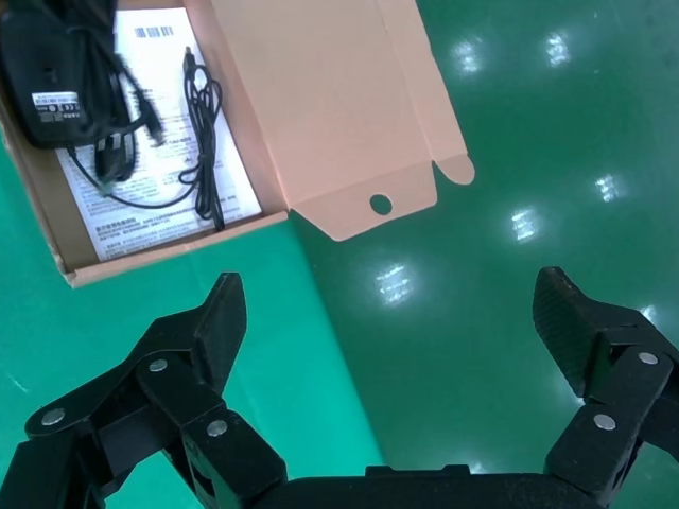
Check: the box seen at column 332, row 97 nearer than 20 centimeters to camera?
no
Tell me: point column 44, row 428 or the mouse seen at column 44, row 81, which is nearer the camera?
Closer: point column 44, row 428
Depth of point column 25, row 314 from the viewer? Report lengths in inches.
Looks like 14.1 inches.
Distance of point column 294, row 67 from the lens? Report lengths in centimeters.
44.5 centimeters or so.
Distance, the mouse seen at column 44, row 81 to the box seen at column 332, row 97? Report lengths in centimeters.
I'd say 24.4 centimeters.
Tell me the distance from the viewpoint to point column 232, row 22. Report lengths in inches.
About 16.4 inches from the camera.
